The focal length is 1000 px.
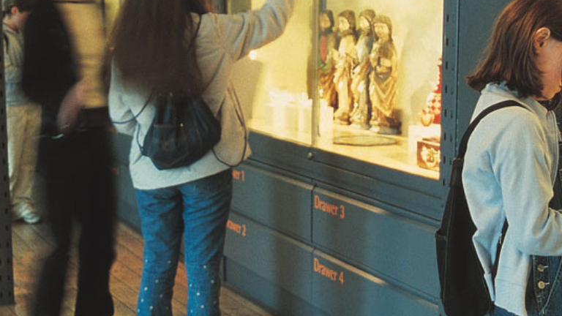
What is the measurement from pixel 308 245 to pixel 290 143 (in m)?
0.45

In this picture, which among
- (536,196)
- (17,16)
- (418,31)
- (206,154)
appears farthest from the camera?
(17,16)

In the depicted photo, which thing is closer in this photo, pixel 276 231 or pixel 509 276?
pixel 509 276

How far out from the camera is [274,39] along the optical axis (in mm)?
3627

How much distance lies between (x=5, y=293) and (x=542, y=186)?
3.55 metres

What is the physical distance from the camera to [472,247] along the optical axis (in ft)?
7.62

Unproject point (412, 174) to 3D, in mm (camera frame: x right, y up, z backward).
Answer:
(458, -57, -3475)

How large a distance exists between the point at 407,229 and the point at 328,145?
75cm

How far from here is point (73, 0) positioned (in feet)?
12.5

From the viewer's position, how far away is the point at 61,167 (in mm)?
3989

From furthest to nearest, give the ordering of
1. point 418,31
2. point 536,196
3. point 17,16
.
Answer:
point 17,16
point 418,31
point 536,196

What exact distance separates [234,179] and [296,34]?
81 cm

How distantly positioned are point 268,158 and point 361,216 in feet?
2.85

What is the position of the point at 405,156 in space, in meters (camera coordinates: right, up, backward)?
(0.48, 0.00, -3.80)

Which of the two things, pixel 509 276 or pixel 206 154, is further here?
pixel 206 154

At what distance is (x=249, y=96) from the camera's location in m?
4.83

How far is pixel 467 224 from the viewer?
2314 mm

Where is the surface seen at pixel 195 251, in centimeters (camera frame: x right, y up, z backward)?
(-31, -34, -366)

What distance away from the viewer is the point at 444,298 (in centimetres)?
235

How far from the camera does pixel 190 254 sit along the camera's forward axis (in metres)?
3.67

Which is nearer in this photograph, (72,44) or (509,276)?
(509,276)

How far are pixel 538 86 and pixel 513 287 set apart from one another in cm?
44

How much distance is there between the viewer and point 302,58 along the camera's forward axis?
4491 mm
